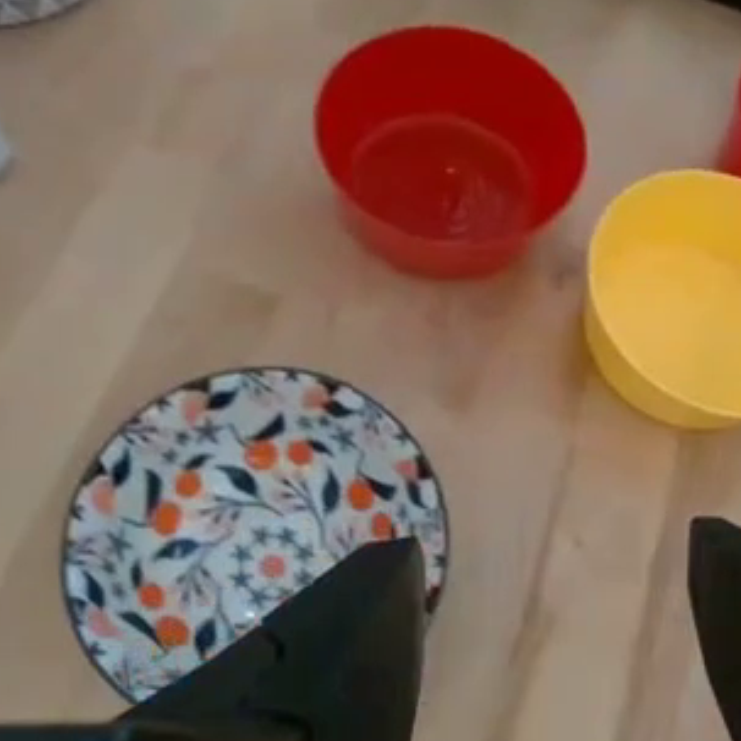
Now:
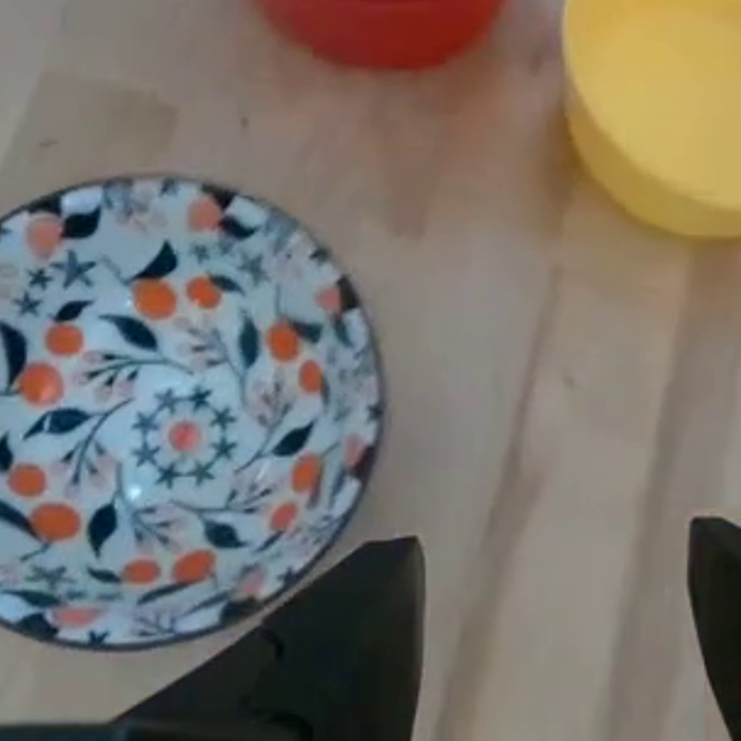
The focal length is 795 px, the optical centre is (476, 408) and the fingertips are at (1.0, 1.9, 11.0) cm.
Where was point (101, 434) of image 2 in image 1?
[207, 560]
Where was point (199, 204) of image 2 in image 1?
[312, 389]
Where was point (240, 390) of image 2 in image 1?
[320, 531]
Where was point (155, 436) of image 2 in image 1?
[249, 565]
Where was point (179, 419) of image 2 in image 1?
[269, 552]
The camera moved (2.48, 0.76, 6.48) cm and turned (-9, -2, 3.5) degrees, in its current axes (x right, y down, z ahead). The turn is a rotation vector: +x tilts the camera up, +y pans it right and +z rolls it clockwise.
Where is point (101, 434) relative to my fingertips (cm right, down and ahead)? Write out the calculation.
In image 1: (207, 560)
Lens distortion: small
Without the rotation = (207, 560) rotated by (9, 2, -3.5) degrees = (248, 447)
Parallax in x = 248 - 101 = 147 px
Pixels from centre = 248 - 476 = -228 px
Depth = (focal length · move right - pixels from centre · move ahead) / parallax = (795 · 2.48 - (-228) · 6.48) / 147 = (1971.6 - (-1477.44)) / 147 = 3449.04 / 147 = 23.5 cm
Right of the camera = (x - centre x) · depth / focal length = (101 - 476) · 23.5 / 795 = -11.1 cm
Down from the camera = (y - centre y) · depth / focal length = (434 - 408) · 23.5 / 795 = 0.8 cm
Offset = (right, down, depth) - fingertips = (-11.1, 0.8, 23.5) - (1.0, 1.9, 11.0) = (-12.1, -1.1, 12.5) cm
Between the fingers? no
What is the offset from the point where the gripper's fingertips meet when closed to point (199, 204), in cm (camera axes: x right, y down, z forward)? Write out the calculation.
In image 1: (312, 389)
Lens distortion: small
Without the rotation = (312, 389) rotated by (9, 2, -3.5) degrees = (334, 273)
Parallax in x = 334 - 199 = 135 px
Pixels from centre = 334 - 476 = -142 px
Depth = (focal length · move right - pixels from centre · move ahead) / parallax = (795 · 2.48 - (-142) · 6.48) / 135 = (1971.6 - (-920.16)) / 135 = 2891.76 / 135 = 21.4 cm
Right of the camera = (x - centre x) · depth / focal length = (199 - 476) · 21.4 / 795 = -7.5 cm
Down from the camera = (y - centre y) · depth / focal length = (204 - 408) · 21.4 / 795 = -5.5 cm
Offset = (right, down, depth) - fingertips = (-7.5, -5.5, 21.4) - (1.0, 1.9, 11.0) = (-8.5, -7.4, 10.4) cm
Between the fingers? no
